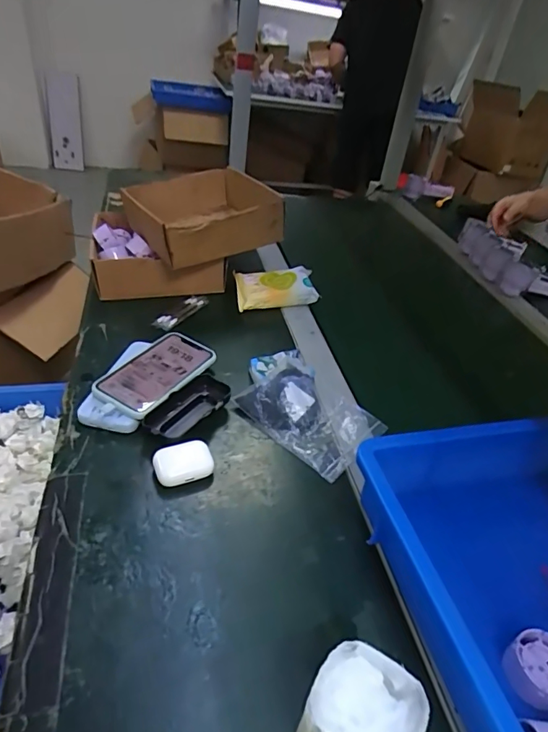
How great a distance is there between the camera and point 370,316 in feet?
5.064

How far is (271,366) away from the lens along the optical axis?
621 millimetres

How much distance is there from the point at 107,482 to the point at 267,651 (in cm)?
22.2

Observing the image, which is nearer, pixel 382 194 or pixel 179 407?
pixel 179 407

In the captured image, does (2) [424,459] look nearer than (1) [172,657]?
No

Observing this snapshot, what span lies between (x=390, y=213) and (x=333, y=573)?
127.4cm

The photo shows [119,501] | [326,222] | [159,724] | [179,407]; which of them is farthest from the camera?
[326,222]

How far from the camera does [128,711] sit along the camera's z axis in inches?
12.71

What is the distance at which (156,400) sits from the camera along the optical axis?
53.3cm

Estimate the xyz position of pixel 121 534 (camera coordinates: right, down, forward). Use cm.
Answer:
(-13.9, 15.3, 42.8)

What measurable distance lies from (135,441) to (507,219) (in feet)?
3.758

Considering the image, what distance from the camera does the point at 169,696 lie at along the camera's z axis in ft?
1.092

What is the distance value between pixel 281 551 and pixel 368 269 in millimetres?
1163

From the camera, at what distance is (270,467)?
507mm

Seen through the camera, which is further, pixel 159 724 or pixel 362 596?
pixel 362 596

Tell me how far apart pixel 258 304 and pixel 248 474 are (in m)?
0.334

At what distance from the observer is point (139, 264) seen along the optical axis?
2.378 ft

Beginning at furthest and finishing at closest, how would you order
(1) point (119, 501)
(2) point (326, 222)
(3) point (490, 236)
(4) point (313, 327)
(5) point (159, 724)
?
(2) point (326, 222), (3) point (490, 236), (4) point (313, 327), (1) point (119, 501), (5) point (159, 724)

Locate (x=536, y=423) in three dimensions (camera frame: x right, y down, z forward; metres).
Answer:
(0.281, 0.062, 0.502)

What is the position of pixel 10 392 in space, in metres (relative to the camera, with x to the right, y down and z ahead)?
(-0.463, 0.046, 0.825)

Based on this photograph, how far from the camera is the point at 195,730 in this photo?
318 millimetres

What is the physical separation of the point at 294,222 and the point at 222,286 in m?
0.647

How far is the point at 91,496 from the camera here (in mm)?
458
